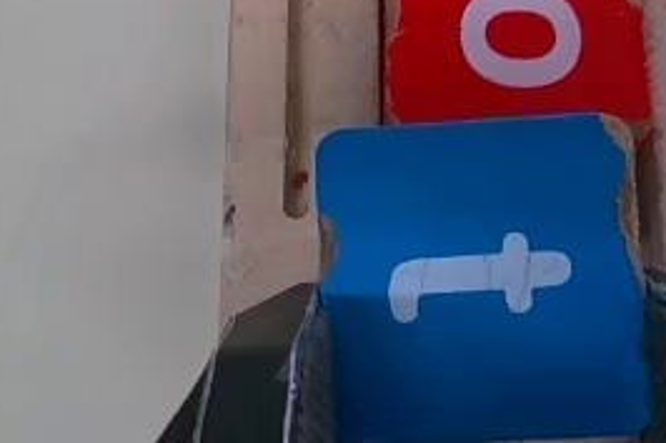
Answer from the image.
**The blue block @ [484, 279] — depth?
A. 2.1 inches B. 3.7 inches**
B

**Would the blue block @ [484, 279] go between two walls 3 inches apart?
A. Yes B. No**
A

